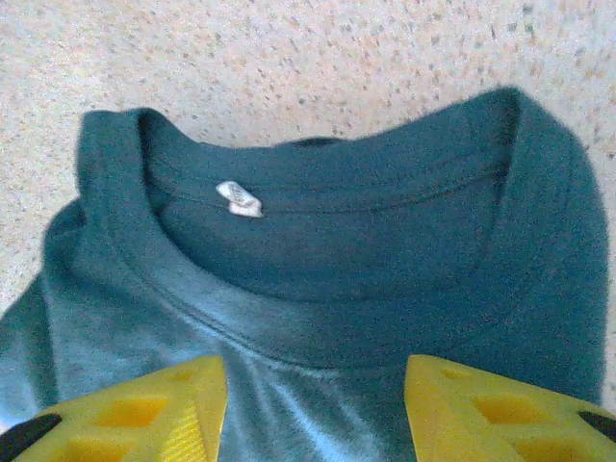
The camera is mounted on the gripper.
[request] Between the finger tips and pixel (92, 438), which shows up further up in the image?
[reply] the finger tips
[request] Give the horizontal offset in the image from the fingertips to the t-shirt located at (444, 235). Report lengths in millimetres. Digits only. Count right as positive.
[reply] +43
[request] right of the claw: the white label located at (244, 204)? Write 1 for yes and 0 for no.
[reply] 0
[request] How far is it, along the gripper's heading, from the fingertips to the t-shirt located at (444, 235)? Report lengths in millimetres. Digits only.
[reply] 43
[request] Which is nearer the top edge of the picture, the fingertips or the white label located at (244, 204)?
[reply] the white label located at (244, 204)
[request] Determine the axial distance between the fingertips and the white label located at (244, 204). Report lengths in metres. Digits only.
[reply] 0.061
